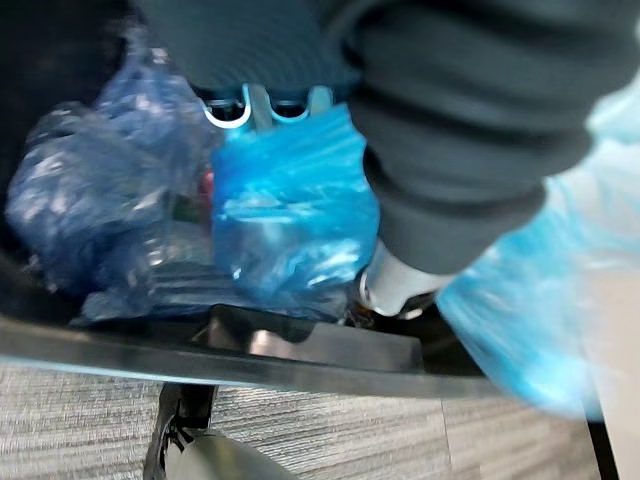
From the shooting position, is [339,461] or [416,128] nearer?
[416,128]

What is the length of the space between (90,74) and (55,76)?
0.02 m

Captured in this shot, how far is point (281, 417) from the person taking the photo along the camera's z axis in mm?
513

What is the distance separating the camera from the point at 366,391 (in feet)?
0.40

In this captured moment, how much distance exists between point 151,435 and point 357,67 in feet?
1.78

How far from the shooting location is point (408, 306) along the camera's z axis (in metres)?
0.10

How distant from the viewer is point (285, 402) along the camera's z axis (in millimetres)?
522

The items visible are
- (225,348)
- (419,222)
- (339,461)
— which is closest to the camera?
(419,222)

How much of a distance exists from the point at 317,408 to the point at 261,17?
59.5cm

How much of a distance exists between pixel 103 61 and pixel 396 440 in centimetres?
70.1

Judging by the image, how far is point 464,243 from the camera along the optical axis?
0.213 ft

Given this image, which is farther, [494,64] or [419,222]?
[419,222]

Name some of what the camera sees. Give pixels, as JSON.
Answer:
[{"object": "bag", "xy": [291, 210]}]

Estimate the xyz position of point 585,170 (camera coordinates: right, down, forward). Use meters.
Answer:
(0.120, -0.036, 0.143)

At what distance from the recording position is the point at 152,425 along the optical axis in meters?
0.43

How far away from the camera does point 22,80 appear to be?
0.17 metres

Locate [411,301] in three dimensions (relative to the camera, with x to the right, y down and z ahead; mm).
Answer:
(27, 17, 99)

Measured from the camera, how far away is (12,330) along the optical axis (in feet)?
0.23
